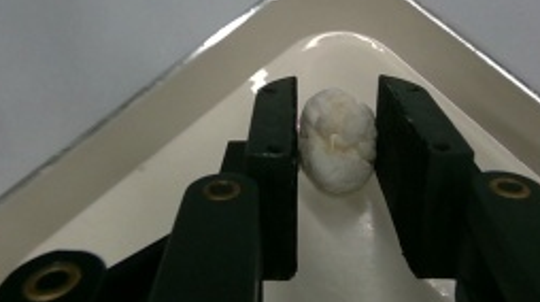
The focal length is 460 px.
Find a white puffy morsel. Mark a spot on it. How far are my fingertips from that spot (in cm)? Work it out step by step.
Where the fingertips would meet: pixel (335, 111), depth: about 11.2 cm
White puffy morsel: pixel (334, 120), depth: about 9.3 cm
Forward = object depth - fingertip depth = 9.3 - 11.2 = -1.9 cm
Right of the fingertips: about -0.2 cm
Down from the fingertips: about 0.1 cm
Total distance = sqrt(forward^2 + right^2 + down^2) = sqrt((-1.9)^2 + (-0.2)^2 + 0.1^2) = 1.9 cm
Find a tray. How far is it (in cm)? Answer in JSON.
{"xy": [334, 30], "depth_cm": 14.2}
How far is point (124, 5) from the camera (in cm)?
16.1
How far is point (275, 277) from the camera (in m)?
0.078
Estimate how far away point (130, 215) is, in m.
0.124
